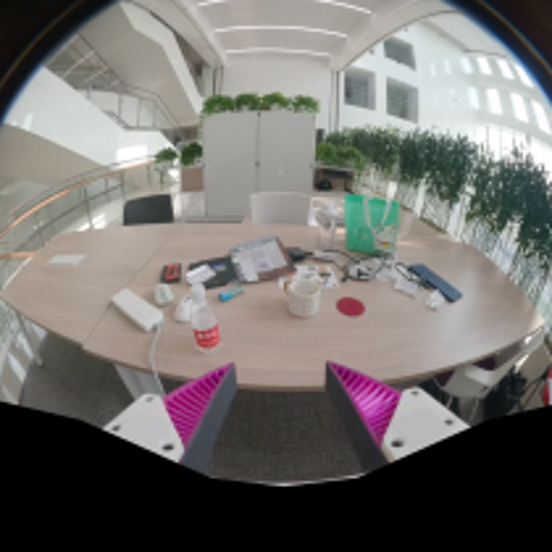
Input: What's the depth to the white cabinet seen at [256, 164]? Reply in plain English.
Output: The camera sees the white cabinet seen at [256, 164] at a depth of 111.7 in.
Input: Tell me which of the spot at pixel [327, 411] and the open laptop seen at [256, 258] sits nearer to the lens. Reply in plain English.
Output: Weighing the spot at pixel [327, 411] against the open laptop seen at [256, 258] for camera distance, the nearer is the open laptop seen at [256, 258].
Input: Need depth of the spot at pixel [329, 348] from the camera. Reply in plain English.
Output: In this image, the depth of the spot at pixel [329, 348] is roughly 20.9 in.
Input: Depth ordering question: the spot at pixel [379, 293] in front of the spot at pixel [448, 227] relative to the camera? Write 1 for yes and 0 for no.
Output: 1
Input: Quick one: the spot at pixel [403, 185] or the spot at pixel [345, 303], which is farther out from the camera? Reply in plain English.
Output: Between the spot at pixel [345, 303] and the spot at pixel [403, 185], the object deeper in the scene is the spot at pixel [403, 185].
